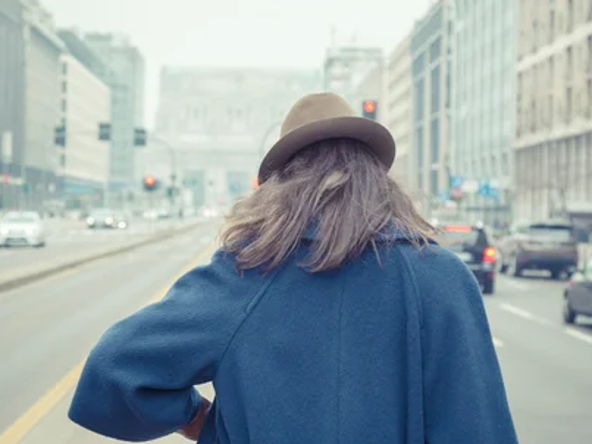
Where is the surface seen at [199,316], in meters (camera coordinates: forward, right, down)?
(2.24, -0.21, 0.20)

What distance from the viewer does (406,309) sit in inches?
87.4

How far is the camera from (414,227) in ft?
7.75

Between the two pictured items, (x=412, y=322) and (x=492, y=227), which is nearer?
(x=412, y=322)

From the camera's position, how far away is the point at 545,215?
6423 centimetres

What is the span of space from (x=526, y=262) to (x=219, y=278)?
29046 mm

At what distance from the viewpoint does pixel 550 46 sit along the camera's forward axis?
218ft

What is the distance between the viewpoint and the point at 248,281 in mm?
2267

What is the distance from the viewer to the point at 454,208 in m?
72.6

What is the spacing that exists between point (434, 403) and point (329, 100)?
2.60ft

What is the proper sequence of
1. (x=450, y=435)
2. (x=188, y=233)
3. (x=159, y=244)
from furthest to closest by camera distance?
(x=188, y=233) → (x=159, y=244) → (x=450, y=435)

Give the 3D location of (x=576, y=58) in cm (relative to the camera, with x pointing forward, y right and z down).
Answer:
(6150, 1647, -961)

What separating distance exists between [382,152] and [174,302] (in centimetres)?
61

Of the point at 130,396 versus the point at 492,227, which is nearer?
the point at 130,396

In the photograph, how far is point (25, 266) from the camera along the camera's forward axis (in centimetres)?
2583

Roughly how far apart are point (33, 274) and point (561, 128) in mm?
45804

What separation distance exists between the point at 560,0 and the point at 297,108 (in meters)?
65.5

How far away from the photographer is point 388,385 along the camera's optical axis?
2185mm

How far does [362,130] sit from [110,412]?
84 centimetres

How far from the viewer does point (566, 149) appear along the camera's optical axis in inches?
2441

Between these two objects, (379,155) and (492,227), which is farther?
(492,227)

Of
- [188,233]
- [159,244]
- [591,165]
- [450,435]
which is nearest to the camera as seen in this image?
[450,435]

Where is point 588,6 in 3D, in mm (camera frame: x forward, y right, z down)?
(59365, 16568, -12199)
